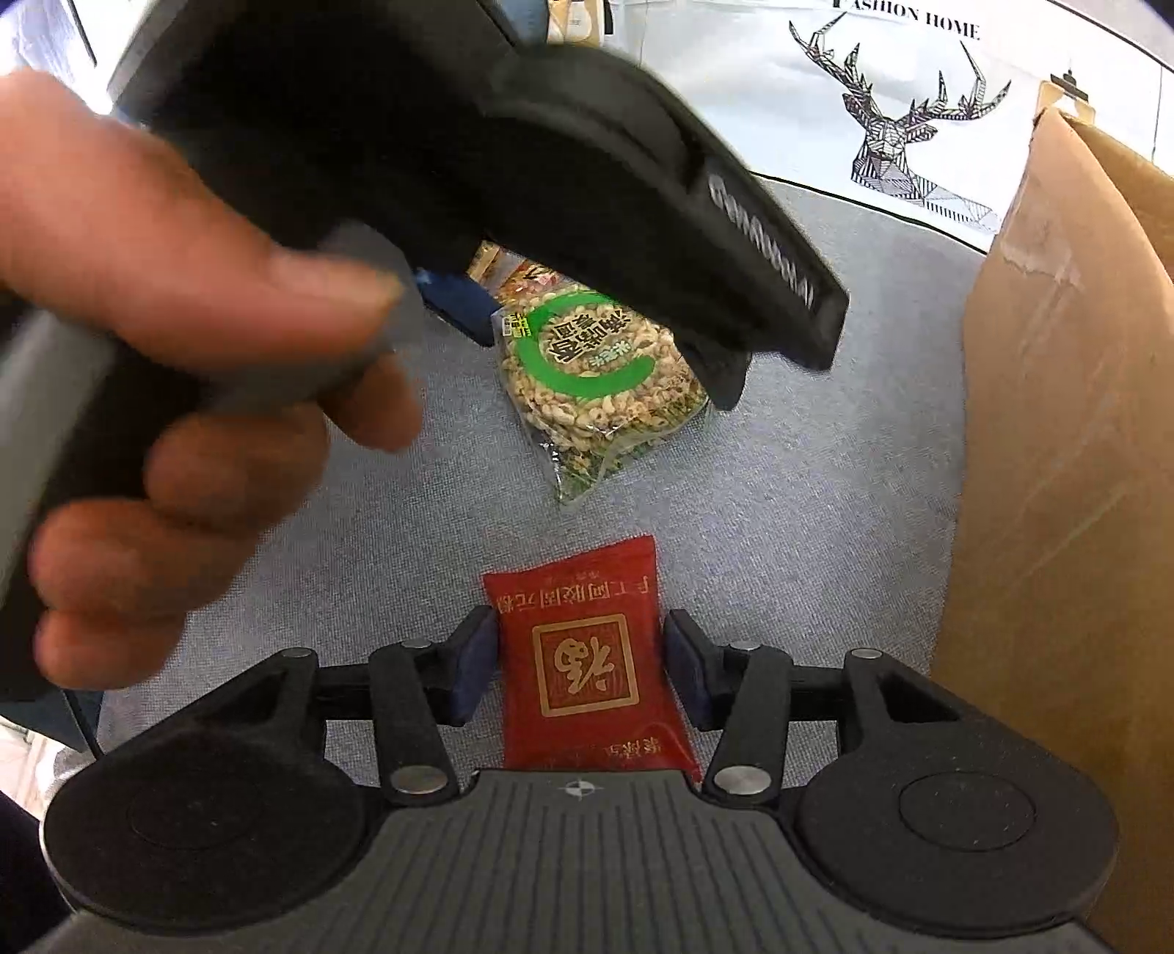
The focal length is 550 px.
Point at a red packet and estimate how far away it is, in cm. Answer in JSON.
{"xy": [588, 700], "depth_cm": 11.8}
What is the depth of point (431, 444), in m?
0.201
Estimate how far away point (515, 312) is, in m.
0.201
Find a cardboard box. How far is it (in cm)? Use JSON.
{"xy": [1041, 389], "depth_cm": 12.5}
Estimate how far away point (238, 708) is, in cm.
6.8
